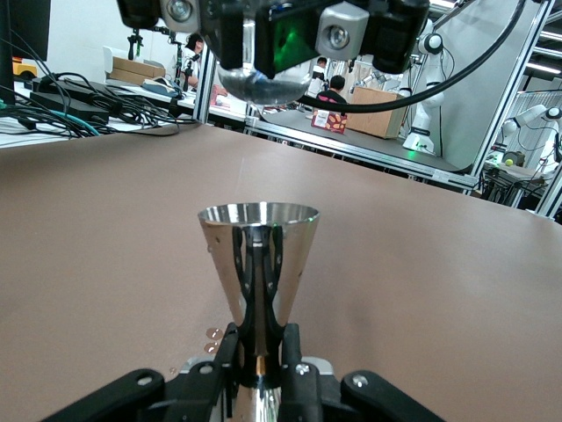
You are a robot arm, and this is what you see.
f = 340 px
[request] How far is the steel jigger seen at [257, 264] from me, looking through this camera? Roughly is fine.
[reply] roughly 111 millimeters
[request] What is the true 3D distance from the steel jigger seen at [257, 264] to the spot at [98, 364]? Roughly is fine.
[reply] roughly 160 millimeters
[request] Any idea how far the spot at [136, 134] is from the spot at [323, 265]? Roughly is fine.
[reply] roughly 619 millimeters
[request] Compute the depth of the spot at [136, 134] in camera coordinates. Roughly is fine.
[reply] roughly 806 millimeters
[request] Depth estimate for the spot at [479, 119], please. Roughly is fine.
[reply] roughly 1819 millimeters
[request] Work out whether the spot at [530, 41] or the spot at [323, 265] is the more distant one.
[reply] the spot at [530, 41]
